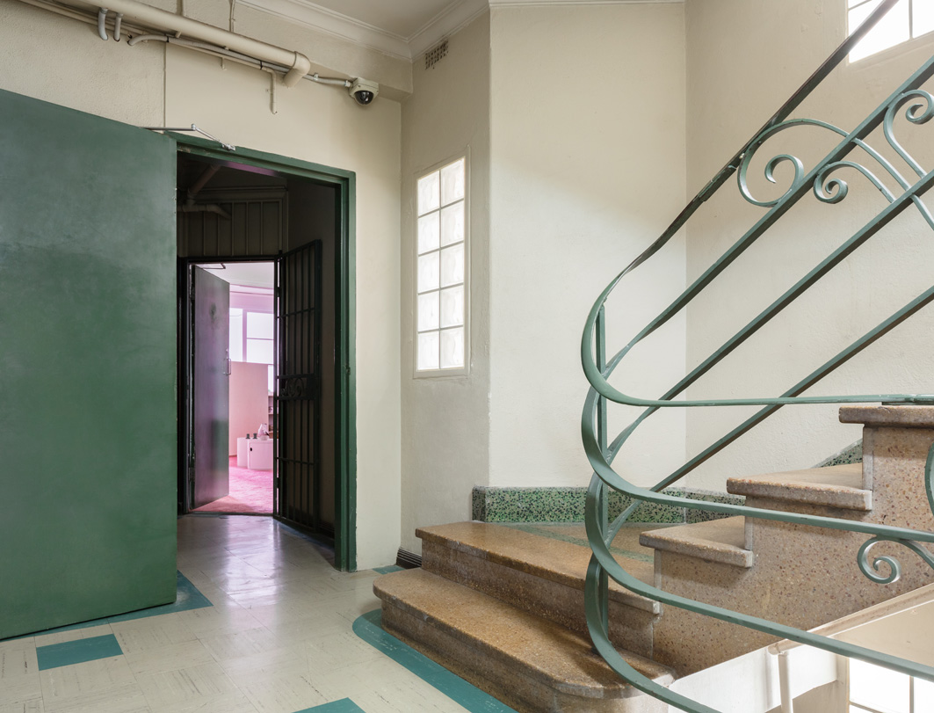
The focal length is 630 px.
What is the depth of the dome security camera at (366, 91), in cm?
378.7
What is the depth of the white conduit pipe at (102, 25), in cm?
295.9
